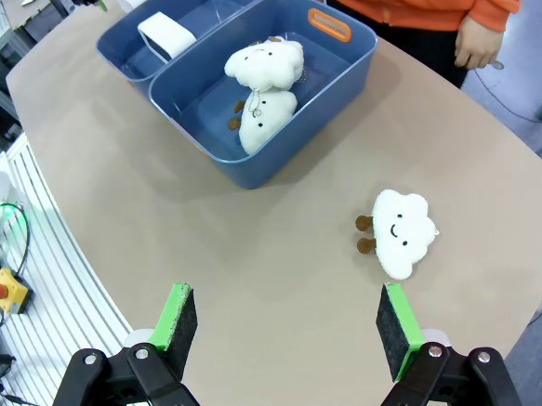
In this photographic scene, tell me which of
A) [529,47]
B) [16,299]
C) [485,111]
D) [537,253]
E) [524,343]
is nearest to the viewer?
[537,253]

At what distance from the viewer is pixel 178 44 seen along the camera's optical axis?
46.8 centimetres

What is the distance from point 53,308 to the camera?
59.3 centimetres

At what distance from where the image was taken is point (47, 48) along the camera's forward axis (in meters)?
0.680

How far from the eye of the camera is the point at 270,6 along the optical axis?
475mm

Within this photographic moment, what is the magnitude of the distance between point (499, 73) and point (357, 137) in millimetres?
1650

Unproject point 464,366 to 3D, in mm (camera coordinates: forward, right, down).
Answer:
(87, 62, 52)

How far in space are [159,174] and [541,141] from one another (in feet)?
5.845

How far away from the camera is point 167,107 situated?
1.504 ft

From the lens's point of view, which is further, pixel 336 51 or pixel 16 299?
pixel 16 299

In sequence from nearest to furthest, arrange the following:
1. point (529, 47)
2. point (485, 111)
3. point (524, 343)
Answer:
point (485, 111) → point (524, 343) → point (529, 47)

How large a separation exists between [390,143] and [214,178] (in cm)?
25.2

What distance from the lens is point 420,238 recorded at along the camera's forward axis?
0.362 metres

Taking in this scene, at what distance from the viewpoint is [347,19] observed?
428 mm

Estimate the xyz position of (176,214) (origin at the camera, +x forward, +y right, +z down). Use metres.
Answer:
(0.457, -0.132, 0.015)

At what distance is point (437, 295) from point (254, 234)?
24.4 cm

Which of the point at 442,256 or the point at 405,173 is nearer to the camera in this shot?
the point at 442,256

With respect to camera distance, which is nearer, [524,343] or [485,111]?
[485,111]

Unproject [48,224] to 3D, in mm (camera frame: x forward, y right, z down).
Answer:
(665, -514, 47)

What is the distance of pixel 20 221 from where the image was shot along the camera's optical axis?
686 mm

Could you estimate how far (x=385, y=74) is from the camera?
490mm

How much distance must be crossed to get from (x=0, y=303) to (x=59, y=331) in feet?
0.515

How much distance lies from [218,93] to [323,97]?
7.66 inches
